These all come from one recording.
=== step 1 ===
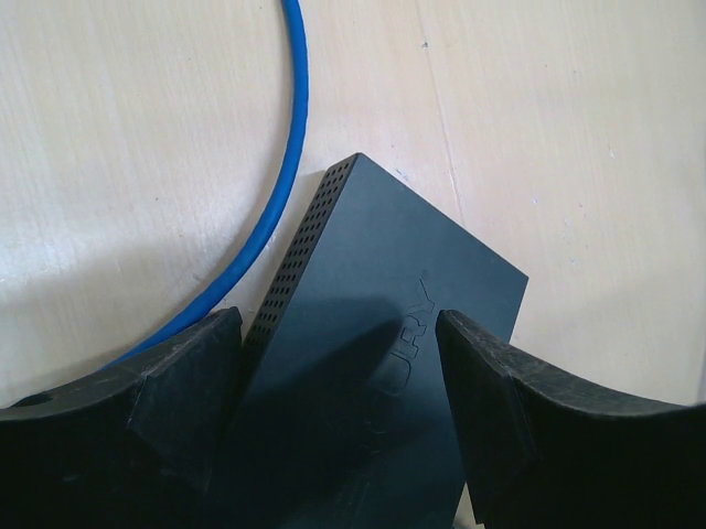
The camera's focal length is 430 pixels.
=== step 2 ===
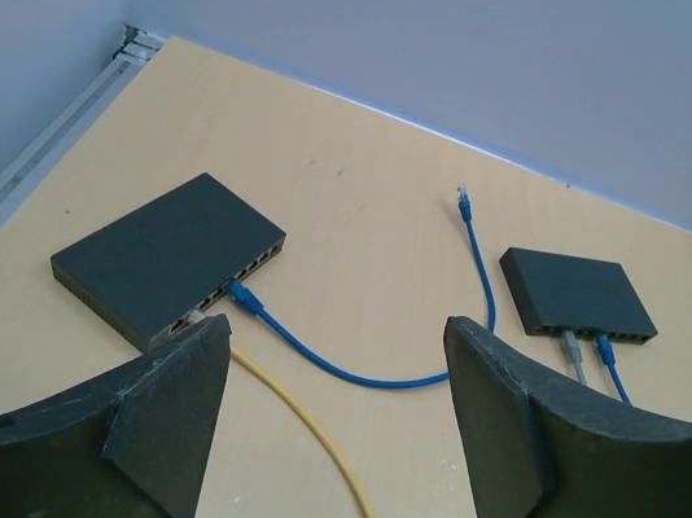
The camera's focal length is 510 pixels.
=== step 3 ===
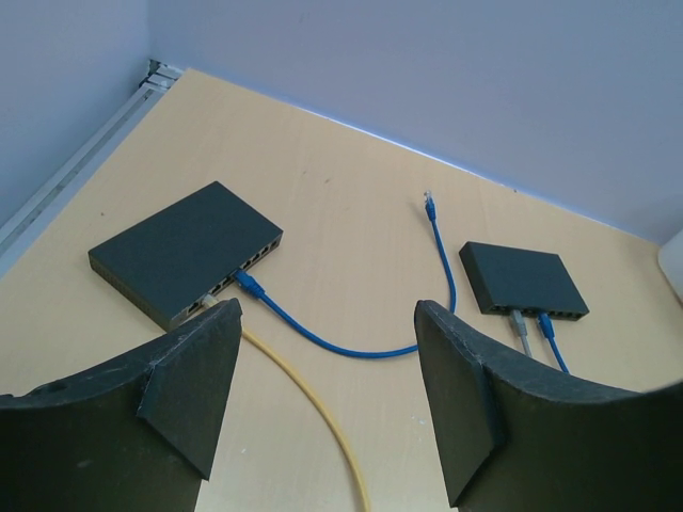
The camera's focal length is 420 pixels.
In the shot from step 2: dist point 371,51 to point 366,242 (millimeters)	276
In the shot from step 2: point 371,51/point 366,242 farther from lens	point 371,51
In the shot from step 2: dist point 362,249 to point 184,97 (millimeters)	268
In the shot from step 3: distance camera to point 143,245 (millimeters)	385
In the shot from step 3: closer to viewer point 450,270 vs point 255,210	point 255,210
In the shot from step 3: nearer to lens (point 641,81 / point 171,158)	point 171,158
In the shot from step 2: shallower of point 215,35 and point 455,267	point 455,267
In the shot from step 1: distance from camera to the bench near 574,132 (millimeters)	255
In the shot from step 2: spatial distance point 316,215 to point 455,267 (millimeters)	155
